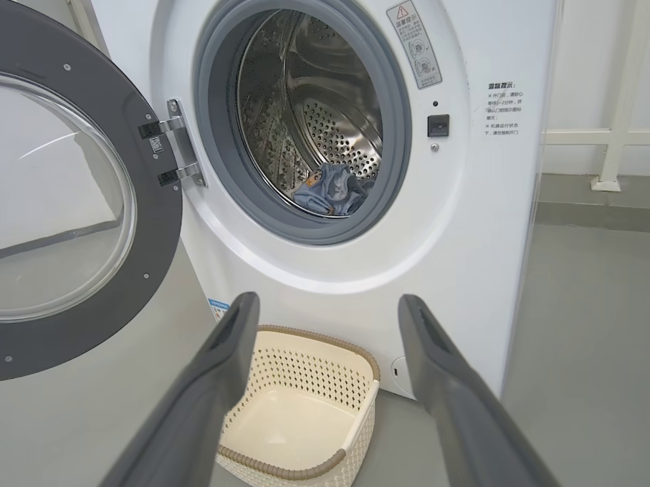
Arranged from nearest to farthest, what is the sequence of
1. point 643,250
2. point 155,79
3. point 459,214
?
point 459,214 < point 155,79 < point 643,250

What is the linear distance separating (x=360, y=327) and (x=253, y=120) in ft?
1.227

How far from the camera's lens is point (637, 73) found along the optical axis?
81.0cm

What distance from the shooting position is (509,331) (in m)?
0.414

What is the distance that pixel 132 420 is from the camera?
2.092 feet

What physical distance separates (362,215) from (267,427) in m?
0.398

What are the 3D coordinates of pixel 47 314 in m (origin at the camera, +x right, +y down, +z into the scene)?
(-0.357, 0.092, 0.434)

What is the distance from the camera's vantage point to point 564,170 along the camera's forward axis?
1.020 m

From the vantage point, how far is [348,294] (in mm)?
513

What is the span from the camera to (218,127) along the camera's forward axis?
0.521 metres

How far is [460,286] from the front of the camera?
414 millimetres

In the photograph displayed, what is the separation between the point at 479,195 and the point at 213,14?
37.2 cm

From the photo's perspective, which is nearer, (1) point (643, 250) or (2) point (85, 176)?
(2) point (85, 176)

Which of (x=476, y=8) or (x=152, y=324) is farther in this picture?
(x=152, y=324)

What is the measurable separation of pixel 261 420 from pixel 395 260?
0.375 meters

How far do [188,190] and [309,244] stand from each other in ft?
0.746

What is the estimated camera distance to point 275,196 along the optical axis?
1.939 feet

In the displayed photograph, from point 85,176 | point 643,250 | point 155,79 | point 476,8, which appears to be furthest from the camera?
point 643,250

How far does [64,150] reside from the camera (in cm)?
40.6

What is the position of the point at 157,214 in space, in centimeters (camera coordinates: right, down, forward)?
(-25.1, -4.3, 51.9)

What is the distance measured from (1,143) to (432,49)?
0.452m

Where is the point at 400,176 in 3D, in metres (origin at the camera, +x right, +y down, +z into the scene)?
(0.087, -0.077, 0.407)

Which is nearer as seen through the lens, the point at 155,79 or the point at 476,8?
the point at 476,8
